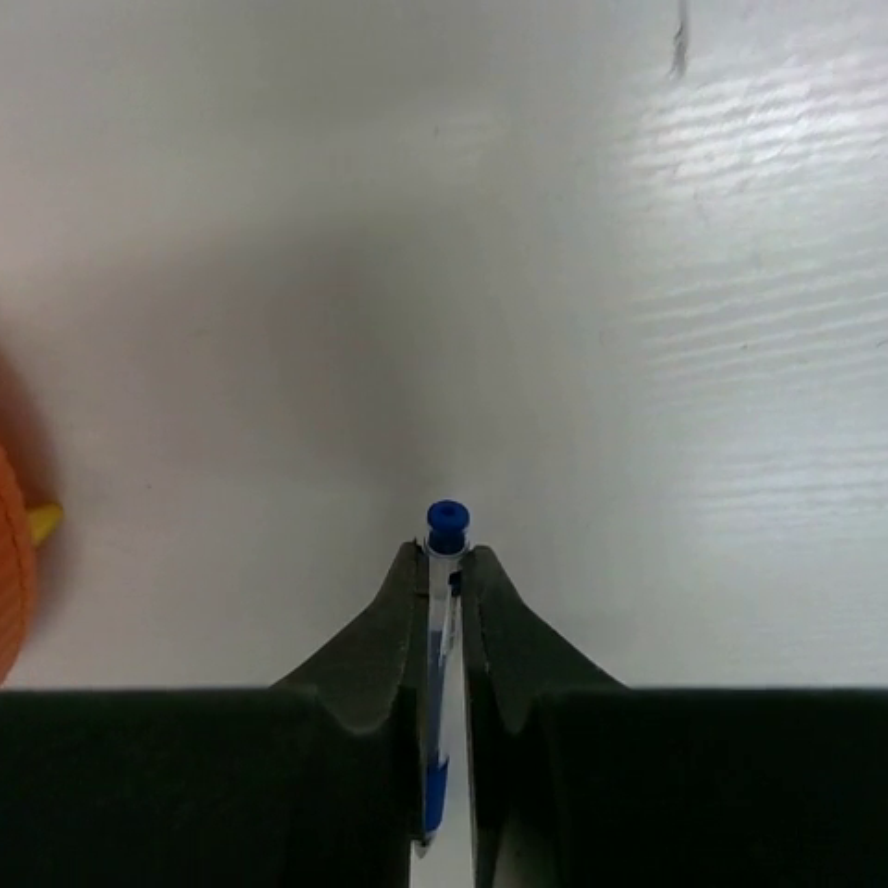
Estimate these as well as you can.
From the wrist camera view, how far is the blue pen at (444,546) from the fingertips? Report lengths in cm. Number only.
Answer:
1.2
